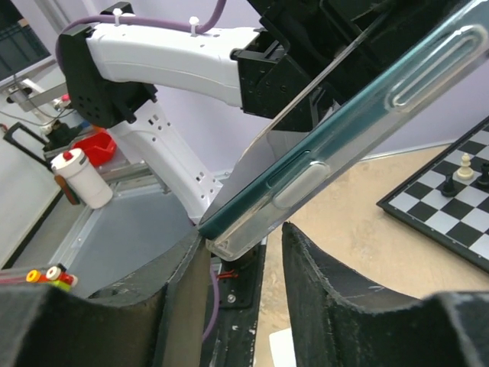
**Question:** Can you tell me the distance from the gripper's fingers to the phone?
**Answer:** 2.6 inches.

